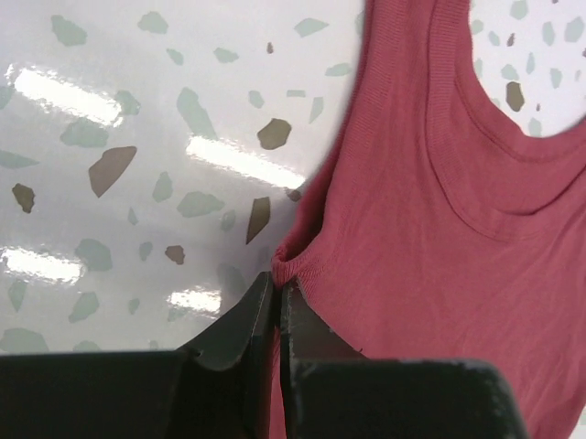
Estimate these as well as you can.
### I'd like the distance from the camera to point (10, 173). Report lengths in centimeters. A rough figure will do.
I'd say 15 centimeters.

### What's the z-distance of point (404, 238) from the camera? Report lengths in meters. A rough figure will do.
About 0.22 meters from the camera.

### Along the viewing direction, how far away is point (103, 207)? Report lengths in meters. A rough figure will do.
Roughly 0.16 meters.

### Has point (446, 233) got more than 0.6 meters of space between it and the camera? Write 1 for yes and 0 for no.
0

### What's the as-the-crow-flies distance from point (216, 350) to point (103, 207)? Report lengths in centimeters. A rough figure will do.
About 12 centimeters apart.

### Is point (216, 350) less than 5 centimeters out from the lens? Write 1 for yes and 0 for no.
0

